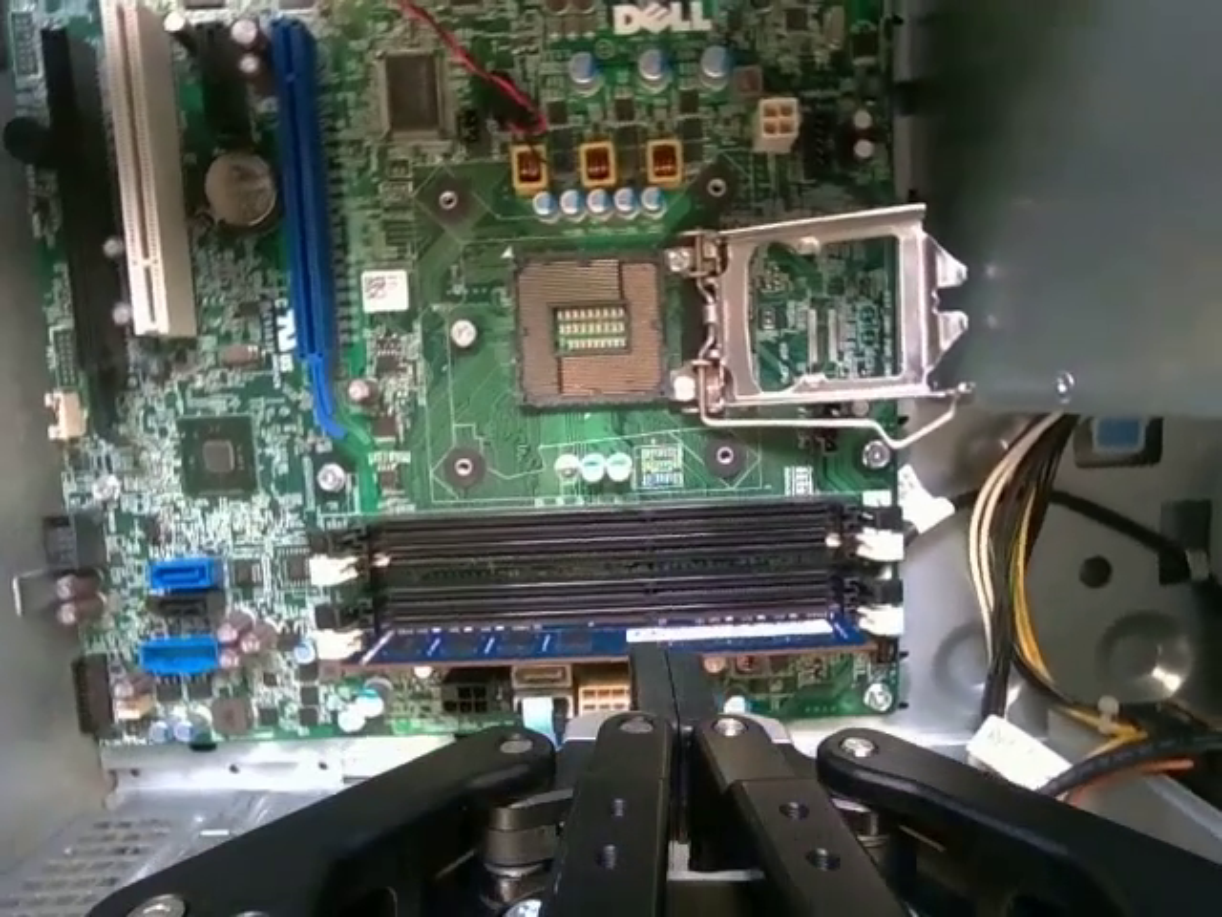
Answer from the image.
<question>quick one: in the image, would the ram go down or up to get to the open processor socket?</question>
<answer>up</answer>
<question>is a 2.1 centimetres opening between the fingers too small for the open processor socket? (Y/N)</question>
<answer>Y</answer>
